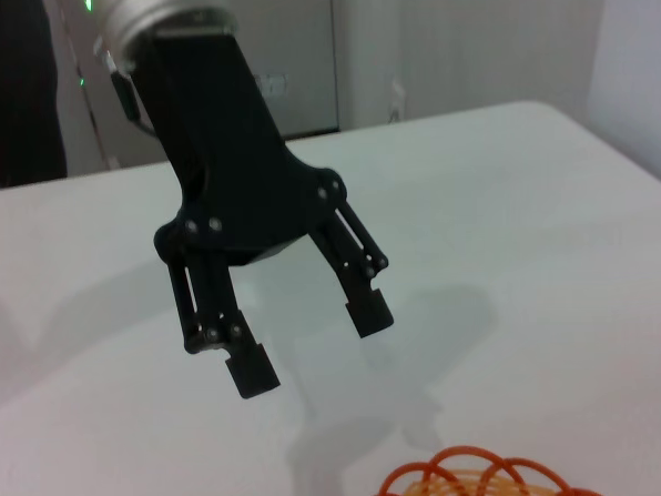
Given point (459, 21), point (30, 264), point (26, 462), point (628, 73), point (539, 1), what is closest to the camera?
point (26, 462)

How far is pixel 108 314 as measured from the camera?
0.471 metres

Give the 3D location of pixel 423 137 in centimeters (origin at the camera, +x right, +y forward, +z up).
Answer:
(9.4, 68.4, 11.3)

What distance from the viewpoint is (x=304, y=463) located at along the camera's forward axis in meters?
0.366

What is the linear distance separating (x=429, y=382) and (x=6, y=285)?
12.55 inches

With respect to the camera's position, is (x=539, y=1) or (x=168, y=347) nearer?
(x=168, y=347)

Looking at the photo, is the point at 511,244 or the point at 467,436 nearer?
the point at 467,436

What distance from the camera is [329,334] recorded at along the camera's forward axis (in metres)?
0.447

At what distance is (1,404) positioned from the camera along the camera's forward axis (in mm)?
407

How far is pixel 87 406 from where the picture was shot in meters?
0.403

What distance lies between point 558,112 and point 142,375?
520 mm

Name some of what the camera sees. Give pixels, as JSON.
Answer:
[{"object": "dark-clothed person", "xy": [13, 77]}]

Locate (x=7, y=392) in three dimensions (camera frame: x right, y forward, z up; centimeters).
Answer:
(-19.7, 41.5, -8.8)

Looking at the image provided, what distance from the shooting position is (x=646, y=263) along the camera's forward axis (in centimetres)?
50.1

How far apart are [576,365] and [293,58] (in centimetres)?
152.3

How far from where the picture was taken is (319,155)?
2.153ft

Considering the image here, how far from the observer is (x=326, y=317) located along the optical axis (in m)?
0.461

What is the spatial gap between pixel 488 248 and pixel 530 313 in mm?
78
